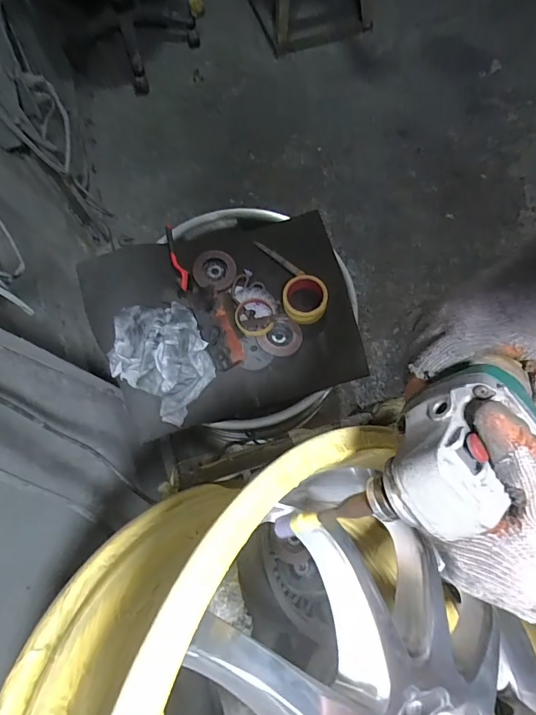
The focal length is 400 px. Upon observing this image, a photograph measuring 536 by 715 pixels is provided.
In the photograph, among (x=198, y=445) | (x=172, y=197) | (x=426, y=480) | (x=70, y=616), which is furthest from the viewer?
(x=172, y=197)

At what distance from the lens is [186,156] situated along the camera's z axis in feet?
4.467

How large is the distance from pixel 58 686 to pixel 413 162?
1.545 metres

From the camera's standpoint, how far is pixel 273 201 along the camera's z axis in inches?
51.94

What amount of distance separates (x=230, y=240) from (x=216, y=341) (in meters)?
0.245

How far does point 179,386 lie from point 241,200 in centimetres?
79.6

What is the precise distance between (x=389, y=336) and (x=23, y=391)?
0.998 metres

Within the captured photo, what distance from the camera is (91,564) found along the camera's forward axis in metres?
0.358

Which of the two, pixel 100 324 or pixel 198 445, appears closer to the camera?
pixel 100 324

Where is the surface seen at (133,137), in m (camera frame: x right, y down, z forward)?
(-0.465, -0.761, 1.381)

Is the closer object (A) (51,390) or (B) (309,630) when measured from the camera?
(A) (51,390)

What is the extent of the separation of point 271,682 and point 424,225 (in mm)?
1337

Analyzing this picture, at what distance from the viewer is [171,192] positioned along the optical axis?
1341mm

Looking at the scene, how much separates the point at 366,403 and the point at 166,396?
65.4cm

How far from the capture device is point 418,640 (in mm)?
299

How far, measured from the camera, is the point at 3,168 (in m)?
0.824

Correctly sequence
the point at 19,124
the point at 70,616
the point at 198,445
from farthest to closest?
the point at 198,445 > the point at 19,124 > the point at 70,616

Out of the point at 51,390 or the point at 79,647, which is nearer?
the point at 79,647

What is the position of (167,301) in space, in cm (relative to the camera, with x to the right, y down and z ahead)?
(-21.6, -11.9, 85.4)

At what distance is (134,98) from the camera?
1425 mm

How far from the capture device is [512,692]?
1.314 ft

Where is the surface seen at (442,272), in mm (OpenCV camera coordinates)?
(557, -272, 1275)

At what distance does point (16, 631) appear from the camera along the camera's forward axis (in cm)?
43.7
